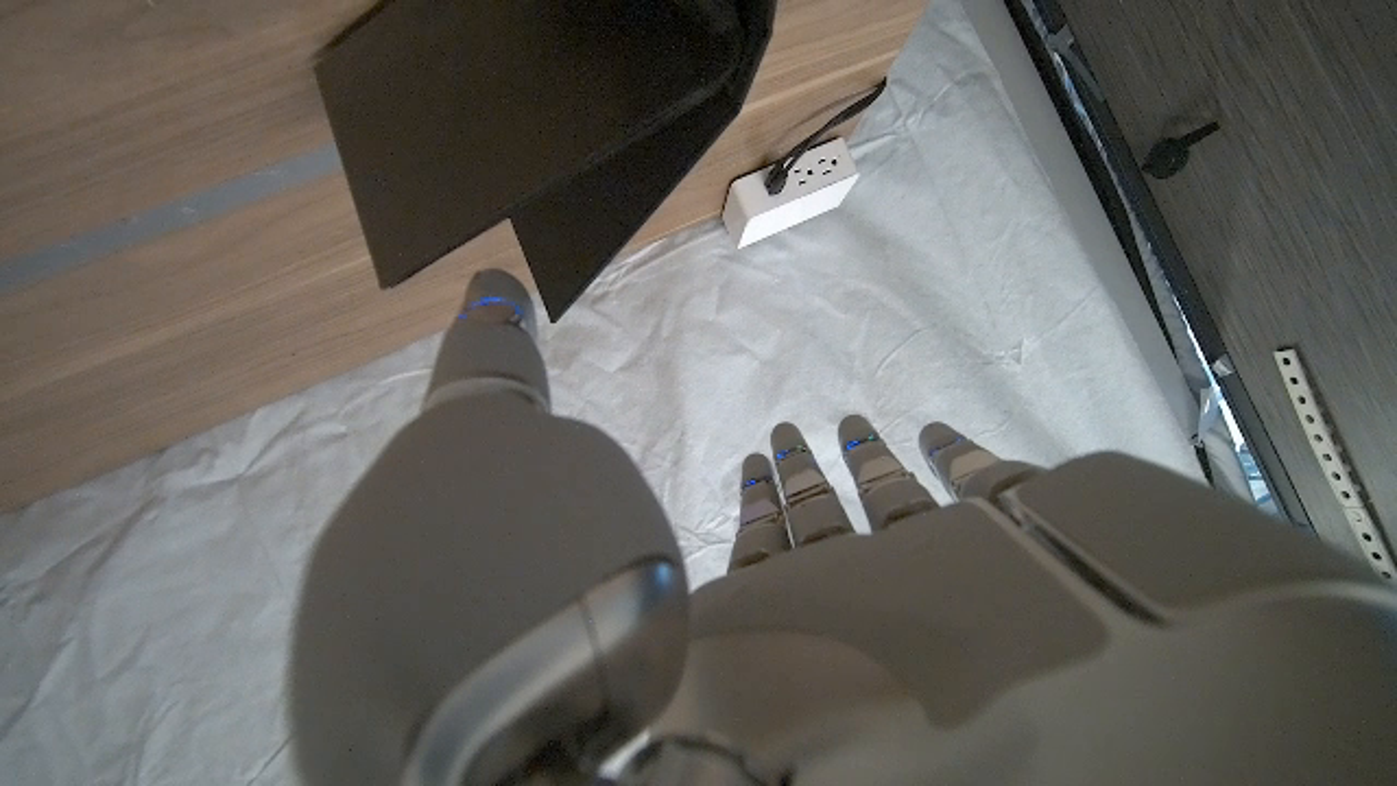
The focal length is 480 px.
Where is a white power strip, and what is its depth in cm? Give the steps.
Position in the image: (765, 215)
Edges: (723, 219), (855, 165)
Apparent size = √((855 − 723)² + (219 − 165)²) = 143 px
True size ≈ 15.3 cm
Depth = focal length × true size ÷ apparent size = 480 × 15.3 ÷ 143 = 51.4 cm
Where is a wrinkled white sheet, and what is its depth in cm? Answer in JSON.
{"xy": [920, 313], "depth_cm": 59.4}
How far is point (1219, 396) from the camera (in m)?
1.354
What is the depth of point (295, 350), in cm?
44.9
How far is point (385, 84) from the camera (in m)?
0.215
